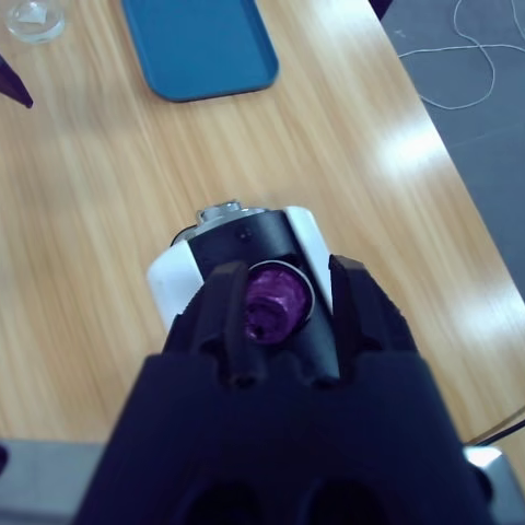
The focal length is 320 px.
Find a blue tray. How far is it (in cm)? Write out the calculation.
Position in the image: (200, 48)
Endpoints: (137, 50), (273, 50)
Span in the image = 273 − 137 = 136 px
Physical span ≈ 17.0 cm
Distance = focal length × physical span ÷ span in the image = 320 × 17.0 ÷ 136 = 40.0 cm
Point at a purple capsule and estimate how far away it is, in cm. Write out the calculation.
Position in the image: (280, 292)
Endpoints: (278, 343), (281, 262)
Span in the image = √((281 − 278)² + (343 − 262)²) = 81 px
Physical span ≈ 3.7 cm
Distance = focal length × physical span ÷ span in the image = 320 × 3.7 ÷ 81 = 14.6 cm
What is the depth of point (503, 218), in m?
1.371
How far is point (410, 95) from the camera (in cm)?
46.2
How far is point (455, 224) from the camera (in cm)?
43.6
